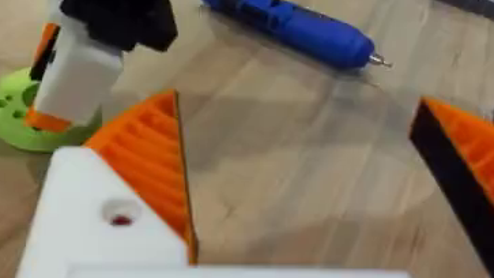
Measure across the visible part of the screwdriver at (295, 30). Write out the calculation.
Actual size: about 4.3 cm
Edges: (289, 45), (305, 9)
Size in pixels = sqrt((305 - 289)^2 + (45 - 9)^2) = 39 px
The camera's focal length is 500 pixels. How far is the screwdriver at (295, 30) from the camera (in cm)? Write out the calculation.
Depth = focal length * actual size / size in pixels = 500 * 4.3 / 39 = 55.1 cm
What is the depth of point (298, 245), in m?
0.348
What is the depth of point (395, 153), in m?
0.445
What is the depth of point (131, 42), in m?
0.271
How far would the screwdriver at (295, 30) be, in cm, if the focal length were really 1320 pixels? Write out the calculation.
Depth = focal length * actual size / size in pixels = 1320 * 4.3 / 39 = 145.5 cm
